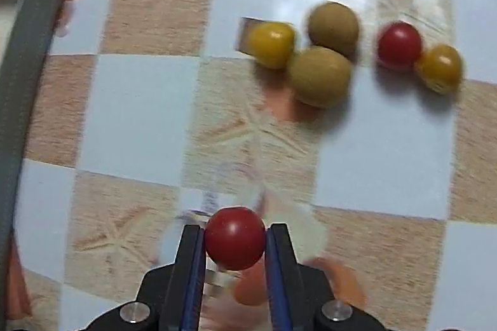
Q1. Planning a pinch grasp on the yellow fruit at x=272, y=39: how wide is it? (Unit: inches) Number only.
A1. 0.8

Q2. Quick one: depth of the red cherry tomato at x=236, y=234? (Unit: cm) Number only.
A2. 11.3

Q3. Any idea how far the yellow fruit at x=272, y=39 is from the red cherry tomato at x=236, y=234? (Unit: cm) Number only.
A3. 9.1

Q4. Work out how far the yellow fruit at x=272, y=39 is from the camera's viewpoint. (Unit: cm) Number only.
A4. 16.7

